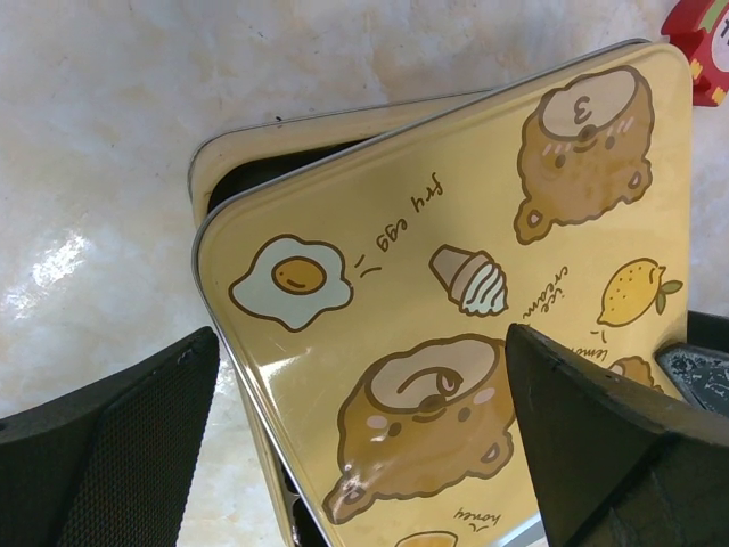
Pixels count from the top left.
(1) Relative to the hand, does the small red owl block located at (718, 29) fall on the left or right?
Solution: right
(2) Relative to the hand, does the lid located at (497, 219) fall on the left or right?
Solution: right
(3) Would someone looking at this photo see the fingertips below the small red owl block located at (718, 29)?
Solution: yes
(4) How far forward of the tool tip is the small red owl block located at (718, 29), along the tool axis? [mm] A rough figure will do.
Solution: 162
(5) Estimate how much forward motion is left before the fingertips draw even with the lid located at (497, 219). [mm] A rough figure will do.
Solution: 38
